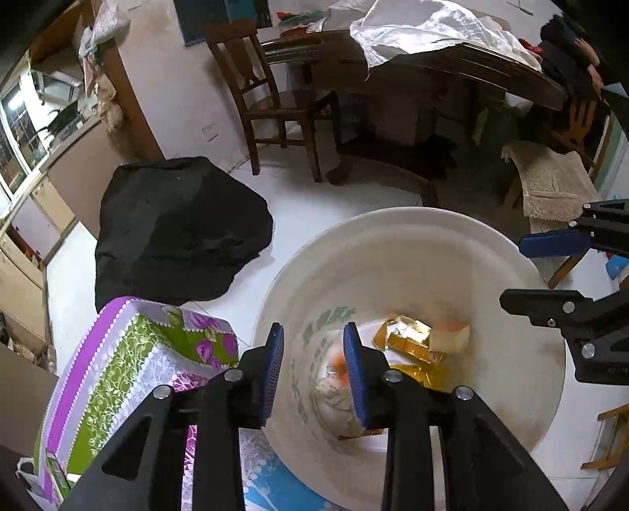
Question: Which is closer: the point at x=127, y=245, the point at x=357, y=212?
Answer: Depth-wise, of the point at x=127, y=245 and the point at x=357, y=212, the nearer is the point at x=127, y=245.

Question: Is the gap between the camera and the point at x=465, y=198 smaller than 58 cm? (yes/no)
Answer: no

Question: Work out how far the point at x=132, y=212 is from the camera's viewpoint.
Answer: Looking through the camera, the point at x=132, y=212 is about 79.3 cm away.

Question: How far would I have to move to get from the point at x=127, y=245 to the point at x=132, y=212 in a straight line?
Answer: The actual distance between the point at x=127, y=245 and the point at x=132, y=212 is close to 15.4 cm.

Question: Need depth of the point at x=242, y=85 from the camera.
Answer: The distance between the lens and the point at x=242, y=85 is 96.5 cm.

